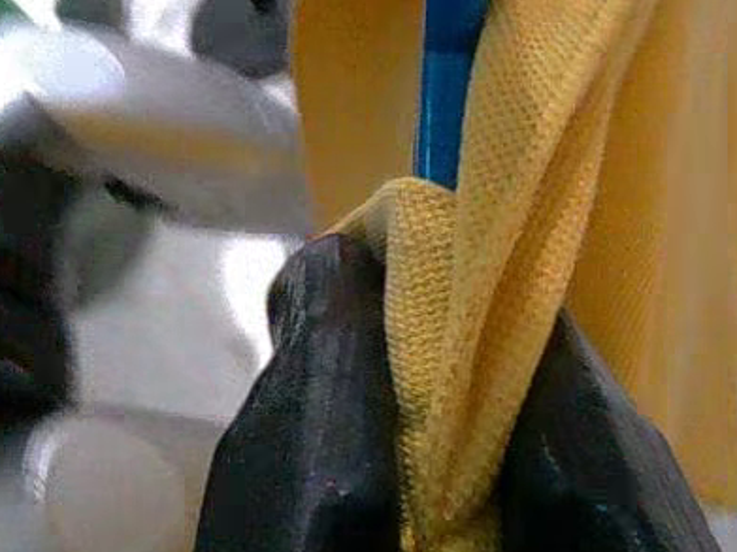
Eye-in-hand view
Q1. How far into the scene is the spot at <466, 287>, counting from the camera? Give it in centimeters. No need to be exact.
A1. 6 centimeters.

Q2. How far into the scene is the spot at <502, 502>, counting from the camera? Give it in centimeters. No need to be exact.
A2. 6 centimeters.

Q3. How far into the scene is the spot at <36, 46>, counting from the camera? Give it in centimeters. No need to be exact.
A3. 37 centimeters.

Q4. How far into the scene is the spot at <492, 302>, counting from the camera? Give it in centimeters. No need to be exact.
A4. 6 centimeters.

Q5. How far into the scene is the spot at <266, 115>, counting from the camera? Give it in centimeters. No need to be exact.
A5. 45 centimeters.

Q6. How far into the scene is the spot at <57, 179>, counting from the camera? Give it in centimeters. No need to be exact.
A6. 37 centimeters.

